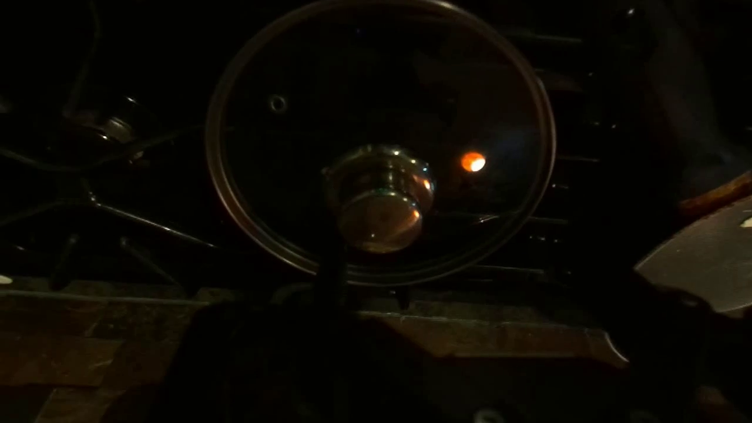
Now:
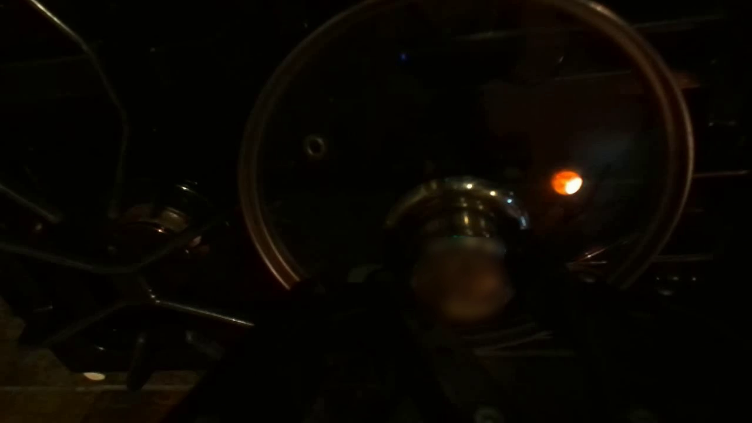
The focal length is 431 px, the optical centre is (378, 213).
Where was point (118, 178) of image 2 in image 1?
[79, 80]
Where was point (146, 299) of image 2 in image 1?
[86, 201]
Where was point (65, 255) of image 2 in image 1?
[6, 146]
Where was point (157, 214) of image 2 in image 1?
[102, 122]
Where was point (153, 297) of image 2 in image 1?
[93, 200]
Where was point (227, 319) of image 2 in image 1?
[164, 229]
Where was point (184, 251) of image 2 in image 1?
[128, 161]
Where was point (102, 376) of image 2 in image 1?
[9, 280]
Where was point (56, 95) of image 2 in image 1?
out of view
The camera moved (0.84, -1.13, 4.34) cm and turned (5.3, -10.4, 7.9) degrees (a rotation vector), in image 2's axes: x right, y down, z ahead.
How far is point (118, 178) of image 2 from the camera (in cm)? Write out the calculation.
Same point in image 1: (79, 80)
Lens distortion: small
Without the rotation = (79, 80) rotated by (-5.3, 10.4, -7.9) degrees = (176, 165)
Shift in x = 176 − 118 = 58 px
Pixels from centre = 176 − 378 = -202 px
Depth = (focal length × move right − pixels from centre × move ahead) / shift = (431 × 0.84 − (-202) × 4.34) / 58 = (362.04 − (-876.68)) / 58 = 1238.72 / 58 = 21.4 cm
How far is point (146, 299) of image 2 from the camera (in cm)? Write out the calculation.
Same point in image 1: (86, 201)
Lens distortion: small
Without the rotation = (86, 201) rotated by (-5.3, 10.4, -7.9) degrees = (191, 272)
Shift in x = 191 − 146 = 45 px
Pixels from centre = 191 − 378 = -187 px
Depth = (focal length × move right − pixels from centre × move ahead) / shift = (431 × 0.84 − (-187) × 4.34) / 45 = (362.04 − (-811.58)) / 45 = 1173.62 / 45 = 26.1 cm
